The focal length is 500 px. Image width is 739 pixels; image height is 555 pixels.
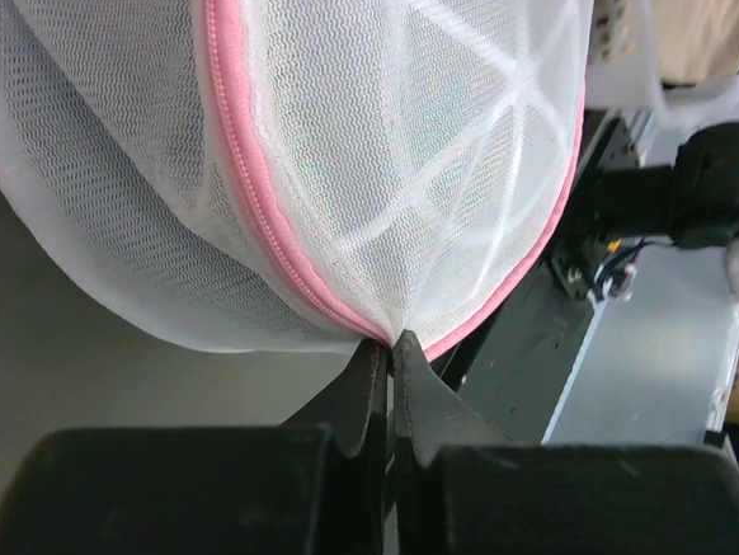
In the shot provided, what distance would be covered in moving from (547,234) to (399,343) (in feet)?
0.254

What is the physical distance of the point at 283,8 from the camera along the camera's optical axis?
92 millimetres

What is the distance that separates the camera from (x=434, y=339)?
0.481 ft

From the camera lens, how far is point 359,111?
4.13 inches

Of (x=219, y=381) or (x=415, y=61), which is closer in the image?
(x=415, y=61)

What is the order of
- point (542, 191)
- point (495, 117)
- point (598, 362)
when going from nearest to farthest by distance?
point (495, 117), point (542, 191), point (598, 362)

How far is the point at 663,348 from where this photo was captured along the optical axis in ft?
1.924

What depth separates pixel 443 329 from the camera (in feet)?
0.486

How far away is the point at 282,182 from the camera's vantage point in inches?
3.92

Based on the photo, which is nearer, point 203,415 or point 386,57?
point 386,57

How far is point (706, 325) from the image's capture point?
70.6 cm

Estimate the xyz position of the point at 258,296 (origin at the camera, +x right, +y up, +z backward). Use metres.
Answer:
(-0.028, -0.005, -0.125)

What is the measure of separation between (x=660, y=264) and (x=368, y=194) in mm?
579

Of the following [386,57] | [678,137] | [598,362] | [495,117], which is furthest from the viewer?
[678,137]

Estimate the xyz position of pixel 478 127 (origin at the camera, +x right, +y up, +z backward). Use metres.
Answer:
(0.028, 0.039, -0.128)

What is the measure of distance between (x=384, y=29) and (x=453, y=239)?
0.184ft

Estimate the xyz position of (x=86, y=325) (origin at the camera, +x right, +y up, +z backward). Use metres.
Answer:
(-0.107, -0.018, -0.190)

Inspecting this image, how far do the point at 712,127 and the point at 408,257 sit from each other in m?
0.354

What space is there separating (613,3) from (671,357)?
1.552 feet

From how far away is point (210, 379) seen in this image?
22.2cm

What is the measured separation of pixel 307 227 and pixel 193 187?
2.5cm

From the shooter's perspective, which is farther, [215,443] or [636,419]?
[636,419]

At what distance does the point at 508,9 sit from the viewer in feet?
0.401
